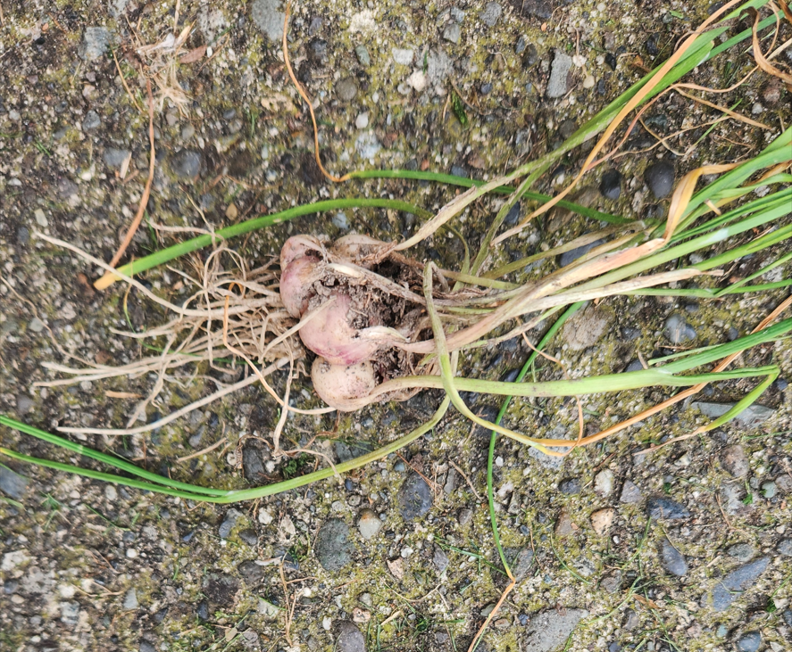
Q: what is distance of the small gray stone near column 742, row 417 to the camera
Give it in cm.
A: The camera is 18.2 cm from the small gray stone near column 742, row 417.
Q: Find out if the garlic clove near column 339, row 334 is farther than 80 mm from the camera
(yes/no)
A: yes
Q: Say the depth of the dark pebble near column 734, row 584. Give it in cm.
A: Depth: 18.8 cm.
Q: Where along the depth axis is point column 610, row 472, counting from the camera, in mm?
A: Depth: 186 mm.
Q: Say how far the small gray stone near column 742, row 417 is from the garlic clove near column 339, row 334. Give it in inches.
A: It's about 4.8 in.
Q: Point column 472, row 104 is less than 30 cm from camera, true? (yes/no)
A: yes
